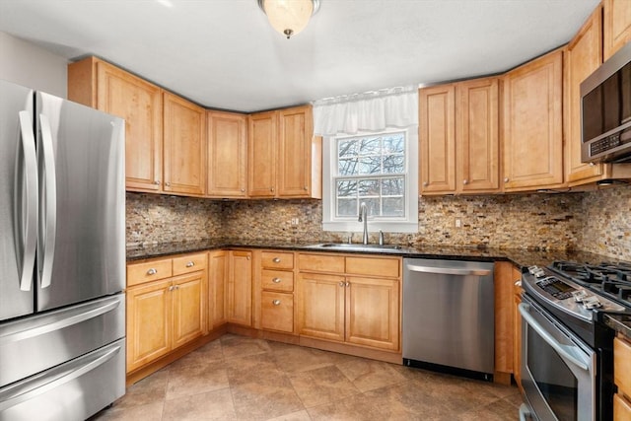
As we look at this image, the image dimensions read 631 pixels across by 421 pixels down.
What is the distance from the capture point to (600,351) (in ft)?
3.52

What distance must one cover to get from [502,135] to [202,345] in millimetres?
3364

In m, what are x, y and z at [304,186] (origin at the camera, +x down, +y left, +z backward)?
(-0.26, 0.12, -3.34)

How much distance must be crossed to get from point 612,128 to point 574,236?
1524 mm

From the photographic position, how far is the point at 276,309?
3072 millimetres

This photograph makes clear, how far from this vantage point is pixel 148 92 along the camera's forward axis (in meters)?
2.71

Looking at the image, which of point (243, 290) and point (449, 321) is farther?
point (243, 290)

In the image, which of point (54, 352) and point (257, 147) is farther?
point (257, 147)

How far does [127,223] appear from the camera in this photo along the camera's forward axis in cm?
282

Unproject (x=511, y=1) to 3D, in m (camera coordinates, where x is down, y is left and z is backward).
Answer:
(-1.19, -1.11, -1.72)

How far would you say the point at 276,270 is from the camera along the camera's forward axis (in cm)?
308

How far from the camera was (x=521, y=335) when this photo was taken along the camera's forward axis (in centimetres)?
197

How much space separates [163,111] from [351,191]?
2.08 metres

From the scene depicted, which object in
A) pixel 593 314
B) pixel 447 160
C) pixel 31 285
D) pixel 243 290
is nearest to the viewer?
pixel 593 314

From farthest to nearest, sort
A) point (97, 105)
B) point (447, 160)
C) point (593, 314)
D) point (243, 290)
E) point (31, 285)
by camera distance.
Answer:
point (243, 290) → point (447, 160) → point (97, 105) → point (31, 285) → point (593, 314)

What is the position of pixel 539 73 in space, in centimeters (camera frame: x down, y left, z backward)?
(-102, -167, -226)

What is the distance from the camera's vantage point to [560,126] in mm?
2127

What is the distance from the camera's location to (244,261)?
3.21m

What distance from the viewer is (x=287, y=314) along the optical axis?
9.93ft

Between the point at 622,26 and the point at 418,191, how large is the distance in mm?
1707

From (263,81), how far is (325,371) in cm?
258

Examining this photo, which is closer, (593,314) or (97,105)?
(593,314)

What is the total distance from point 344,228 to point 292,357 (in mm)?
1421
